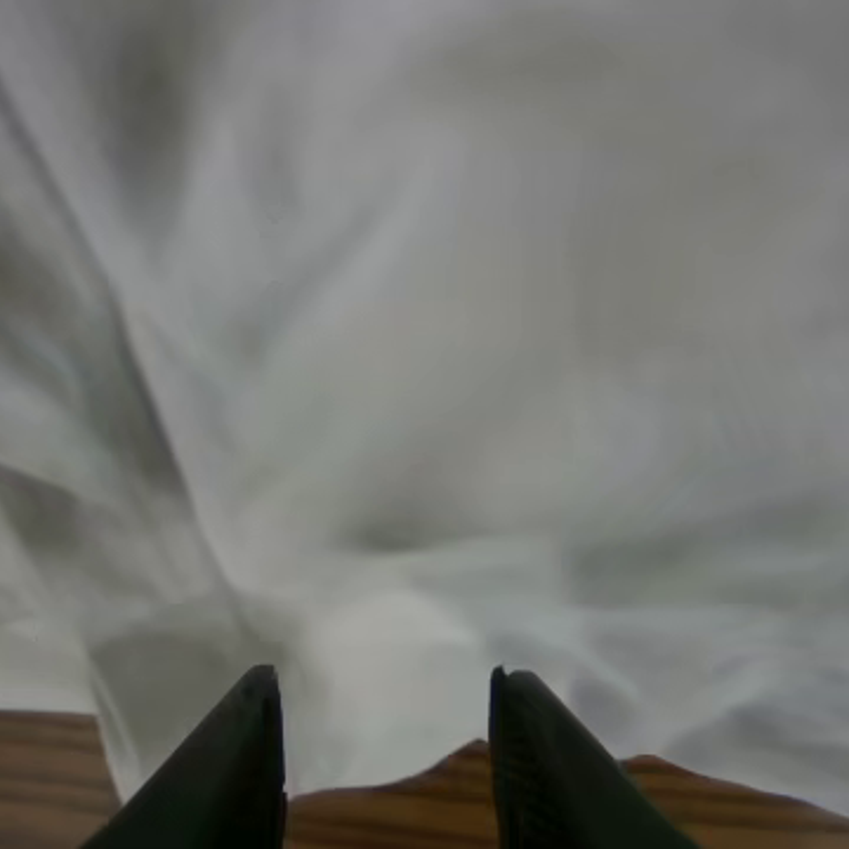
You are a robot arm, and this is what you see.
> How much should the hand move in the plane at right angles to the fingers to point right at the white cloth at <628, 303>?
Right 3.1cm, up 4.2cm.
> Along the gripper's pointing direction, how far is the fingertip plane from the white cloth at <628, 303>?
3.1cm.
